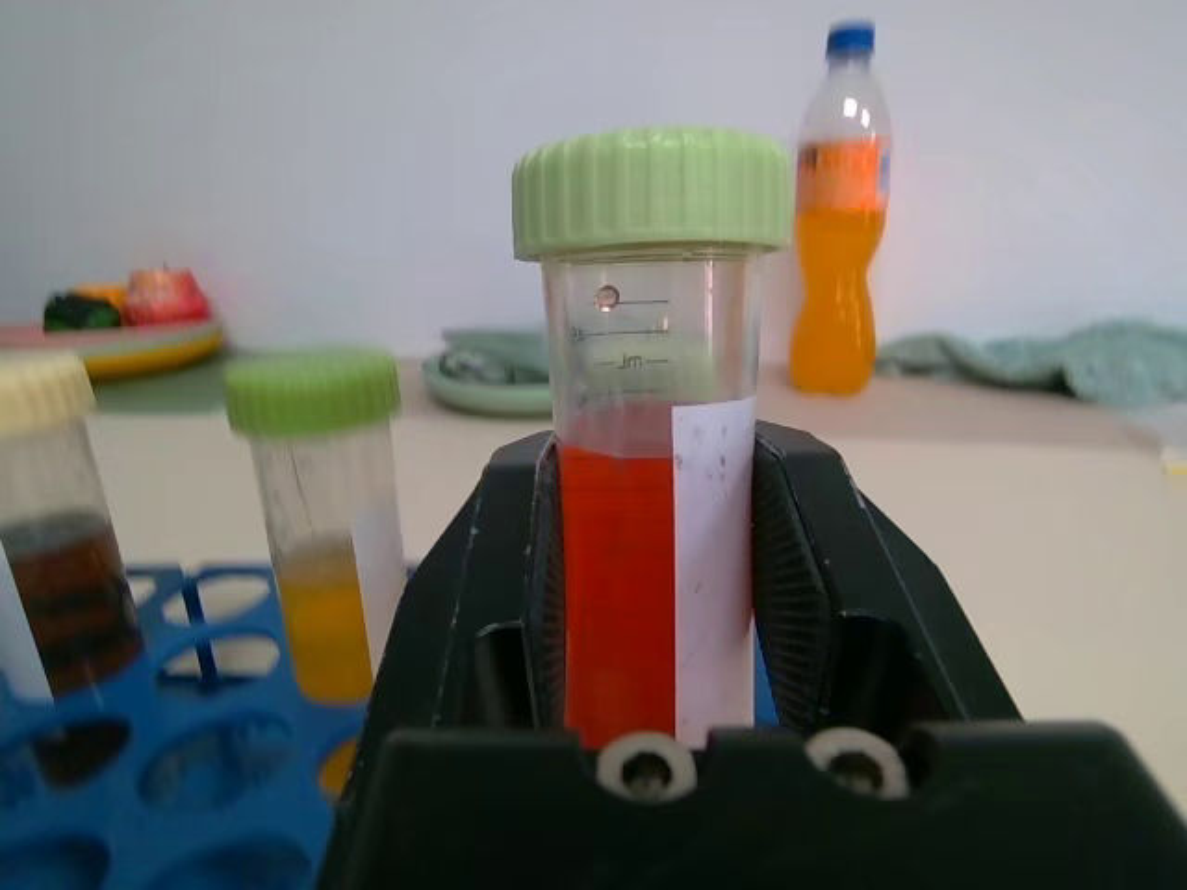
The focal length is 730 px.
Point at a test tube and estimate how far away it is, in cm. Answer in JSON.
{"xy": [310, 408], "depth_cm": 13.0}
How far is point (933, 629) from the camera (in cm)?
6.4
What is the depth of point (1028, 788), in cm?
5.1
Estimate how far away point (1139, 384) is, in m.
0.490
